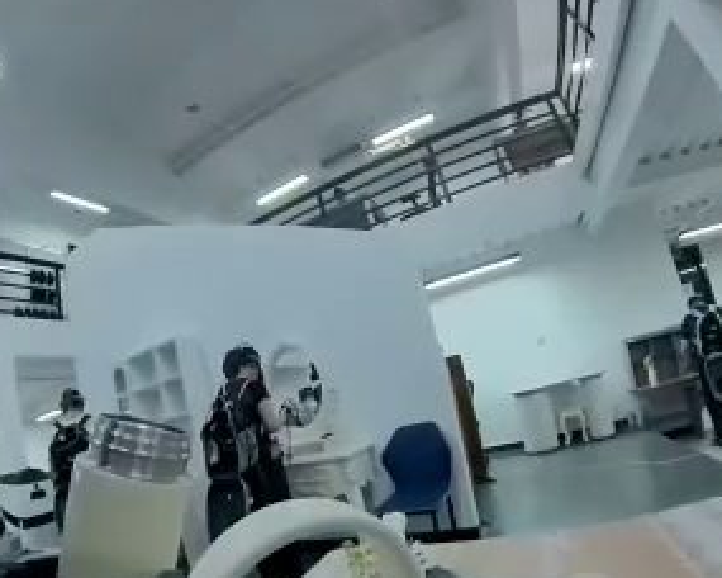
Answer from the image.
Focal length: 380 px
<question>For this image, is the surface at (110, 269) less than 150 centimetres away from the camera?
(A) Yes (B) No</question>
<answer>B</answer>
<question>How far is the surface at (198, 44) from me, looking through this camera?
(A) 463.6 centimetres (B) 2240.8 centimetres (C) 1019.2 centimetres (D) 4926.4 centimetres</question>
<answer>A</answer>
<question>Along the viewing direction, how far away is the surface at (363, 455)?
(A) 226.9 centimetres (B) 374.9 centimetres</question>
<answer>A</answer>
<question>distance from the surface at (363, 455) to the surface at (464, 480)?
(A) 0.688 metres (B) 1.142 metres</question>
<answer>A</answer>
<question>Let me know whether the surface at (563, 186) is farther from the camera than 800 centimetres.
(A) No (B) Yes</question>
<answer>A</answer>
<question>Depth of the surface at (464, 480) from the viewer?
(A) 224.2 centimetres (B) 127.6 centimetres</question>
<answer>A</answer>
